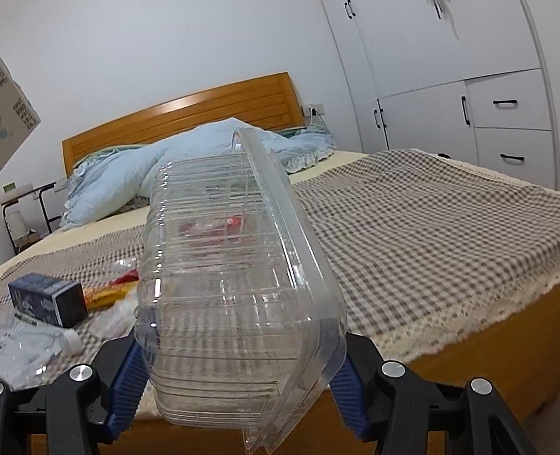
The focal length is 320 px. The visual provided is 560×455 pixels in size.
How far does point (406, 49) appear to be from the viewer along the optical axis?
4.393 feet

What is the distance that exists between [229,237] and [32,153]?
265.8 centimetres

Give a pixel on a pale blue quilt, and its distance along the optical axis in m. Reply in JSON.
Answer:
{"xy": [147, 169], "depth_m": 1.517}

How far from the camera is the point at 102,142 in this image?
6.357ft

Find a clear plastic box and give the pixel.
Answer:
[235,278]

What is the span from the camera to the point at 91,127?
1955 mm

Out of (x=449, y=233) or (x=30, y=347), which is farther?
(x=449, y=233)

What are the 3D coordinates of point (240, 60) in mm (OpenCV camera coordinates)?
(-249, -1196, 2049)

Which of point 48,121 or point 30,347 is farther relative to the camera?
point 48,121

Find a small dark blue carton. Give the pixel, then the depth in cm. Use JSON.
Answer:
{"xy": [49, 299], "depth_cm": 34.7}

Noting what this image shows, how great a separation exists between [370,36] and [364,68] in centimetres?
28.1

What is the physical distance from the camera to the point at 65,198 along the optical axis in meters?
1.935

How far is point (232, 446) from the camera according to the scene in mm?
241

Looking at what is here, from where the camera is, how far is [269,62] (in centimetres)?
208.5

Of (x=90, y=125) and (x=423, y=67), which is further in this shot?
(x=90, y=125)

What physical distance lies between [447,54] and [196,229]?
1.424 meters

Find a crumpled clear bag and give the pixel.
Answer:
(28, 351)

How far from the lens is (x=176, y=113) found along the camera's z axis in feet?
6.556

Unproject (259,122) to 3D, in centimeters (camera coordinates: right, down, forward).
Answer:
(-12.6, -71.7, 209.5)

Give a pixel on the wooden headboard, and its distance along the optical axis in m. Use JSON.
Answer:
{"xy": [188, 112], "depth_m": 2.011}

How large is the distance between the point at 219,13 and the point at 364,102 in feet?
4.065

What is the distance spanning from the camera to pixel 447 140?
1.320 metres

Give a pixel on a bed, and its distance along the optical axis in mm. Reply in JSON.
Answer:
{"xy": [420, 236], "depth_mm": 437}
